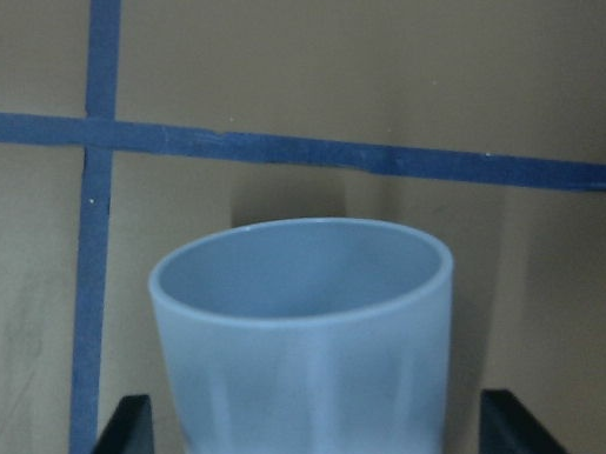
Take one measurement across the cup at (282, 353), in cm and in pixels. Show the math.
Actual size ~ 7.8 cm
Edge pixels: (164, 353), (447, 353)
Size in pixels = 447 - 164 = 283 px
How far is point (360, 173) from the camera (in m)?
0.186
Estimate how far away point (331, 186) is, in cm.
18.6
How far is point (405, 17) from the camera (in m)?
0.179
